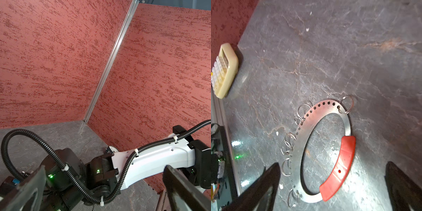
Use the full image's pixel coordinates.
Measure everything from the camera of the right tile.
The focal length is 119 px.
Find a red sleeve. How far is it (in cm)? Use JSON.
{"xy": [339, 168], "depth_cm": 14.0}
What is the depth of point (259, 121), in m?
0.25
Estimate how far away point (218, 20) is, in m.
0.35
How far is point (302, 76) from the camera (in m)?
0.20
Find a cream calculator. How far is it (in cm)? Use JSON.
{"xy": [224, 71], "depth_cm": 32.7}
